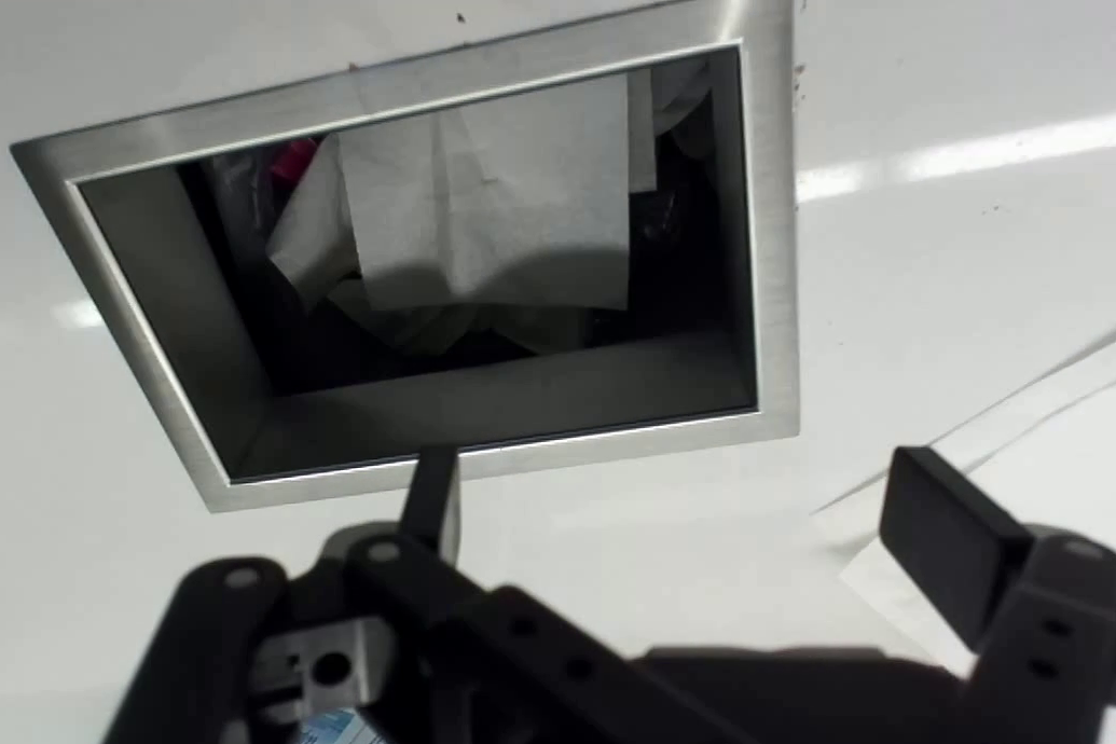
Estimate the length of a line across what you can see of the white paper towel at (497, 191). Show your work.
Actual span ≈ 14.8 cm
Edge pixels: (346, 193), (628, 191)
Span in the image = √((628 − 346)² + (193 − 191)²) = 282 px
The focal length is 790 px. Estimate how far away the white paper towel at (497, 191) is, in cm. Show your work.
Depth = focal length × actual span / span in the image = 790 × 14.8 / 282 = 41.5 cm
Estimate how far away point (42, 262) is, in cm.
33.1
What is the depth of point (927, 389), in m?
0.344
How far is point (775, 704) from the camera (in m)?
0.088
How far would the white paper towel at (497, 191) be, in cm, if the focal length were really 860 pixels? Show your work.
Depth = focal length × actual span / span in the image = 860 × 14.8 / 282 = 45.1 cm
